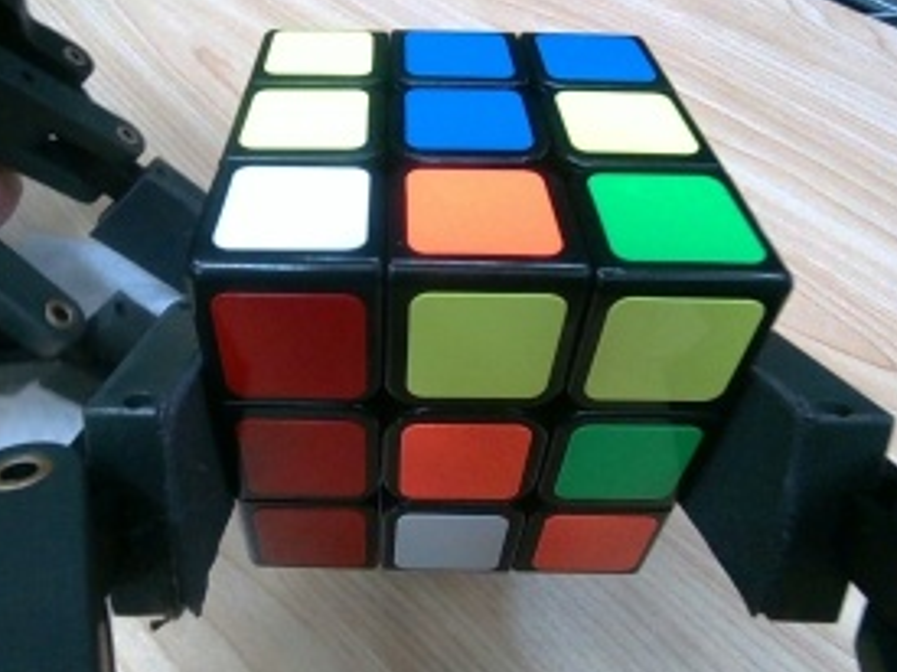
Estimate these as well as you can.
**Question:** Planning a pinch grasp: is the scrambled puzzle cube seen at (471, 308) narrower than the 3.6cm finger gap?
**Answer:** no

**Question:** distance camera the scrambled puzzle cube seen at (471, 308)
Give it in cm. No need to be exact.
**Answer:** The distance from the camera to the scrambled puzzle cube seen at (471, 308) is 6cm.

